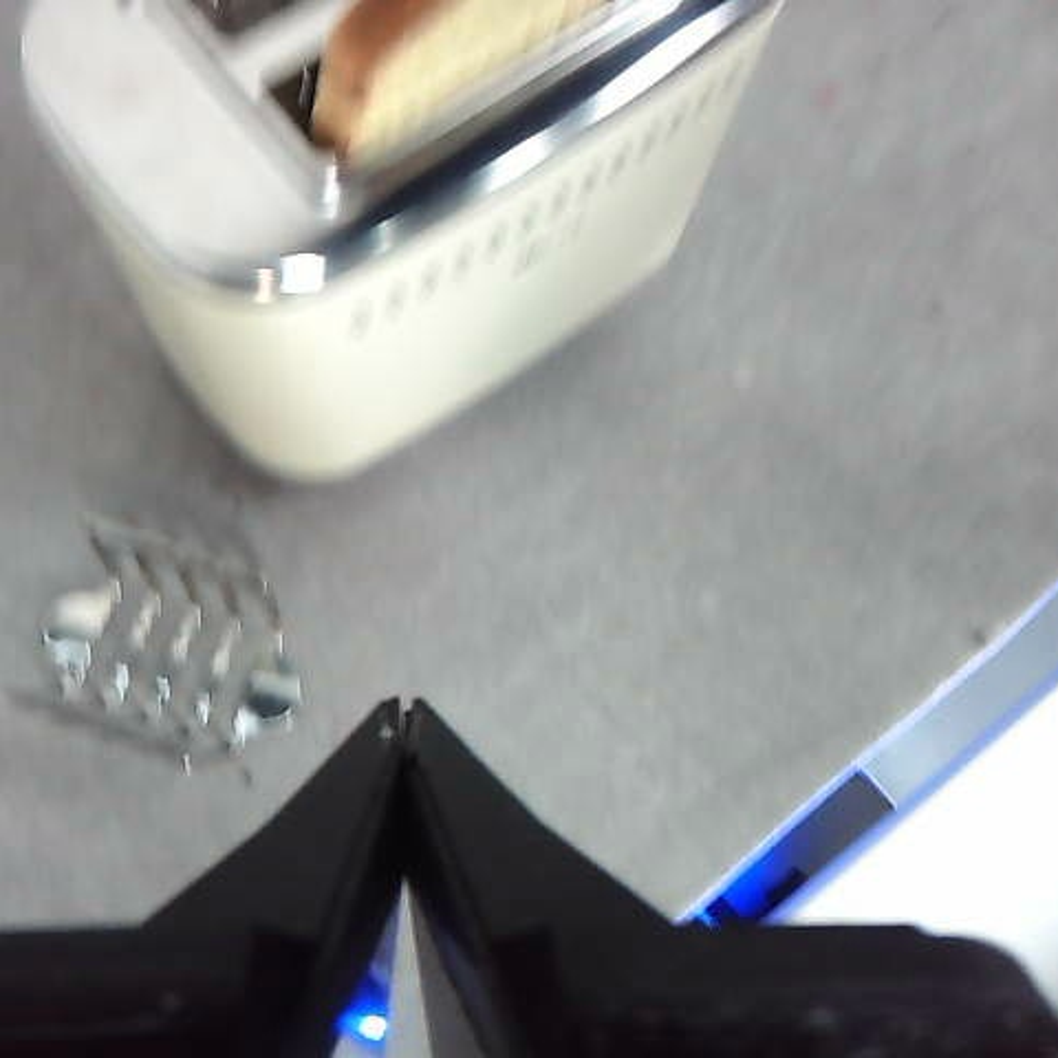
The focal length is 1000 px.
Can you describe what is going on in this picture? A cream toaster with bread in one of its slots sits on a grey surface, with a small shiny metal rack next to it. The black jaws of a gripper reach in from the bottom edge, and they are closed with nothing visible between the tips. A bright white area with a blue-lit edge is at the lower right.
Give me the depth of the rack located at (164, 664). 43.9 cm
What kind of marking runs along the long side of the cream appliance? A row of small dark marks
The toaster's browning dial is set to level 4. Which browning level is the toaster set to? Level 4
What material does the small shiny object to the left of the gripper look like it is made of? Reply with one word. Metal
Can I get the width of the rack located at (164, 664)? 11.8 cm
